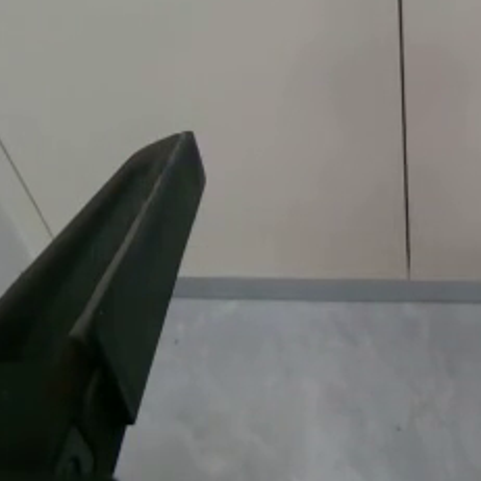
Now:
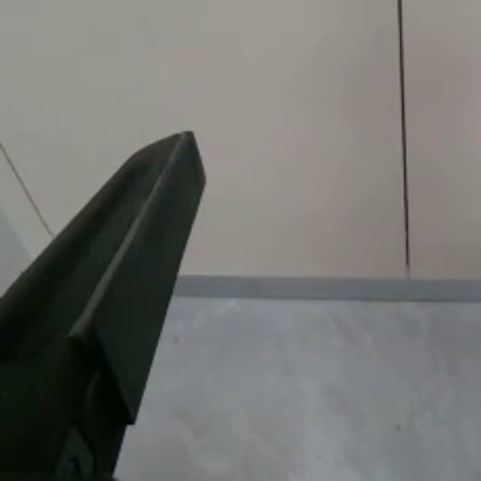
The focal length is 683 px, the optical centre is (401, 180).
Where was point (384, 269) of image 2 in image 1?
[384, 270]
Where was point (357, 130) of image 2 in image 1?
[357, 131]
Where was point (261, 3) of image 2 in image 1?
[261, 5]
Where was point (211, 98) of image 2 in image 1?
[211, 100]
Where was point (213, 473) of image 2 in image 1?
[214, 474]
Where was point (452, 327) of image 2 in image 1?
[452, 328]
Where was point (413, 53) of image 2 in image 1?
[413, 54]
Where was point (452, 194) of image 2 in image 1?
[452, 195]
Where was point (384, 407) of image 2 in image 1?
[384, 408]
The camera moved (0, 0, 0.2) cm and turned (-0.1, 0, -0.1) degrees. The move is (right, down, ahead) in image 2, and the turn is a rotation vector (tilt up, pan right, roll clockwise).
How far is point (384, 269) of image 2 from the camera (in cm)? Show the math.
In image 1: (384, 270)
Lens distortion: small
With the camera's turn undone = (384, 270) rotated by (0.1, 0, 0.1) degrees = (384, 269)
Parallax in x = 384 - 384 = 0 px, too small to triangulate
Estimated depth: about 75.4 cm
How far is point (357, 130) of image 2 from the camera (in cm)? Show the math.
In image 1: (357, 131)
Lens distortion: small
With the camera's turn undone = (357, 131) rotated by (0.1, 0, 0.1) degrees = (357, 130)
Parallax in x = 357 - 357 = 0 px, too small to triangulate
Estimated depth: about 62.2 cm
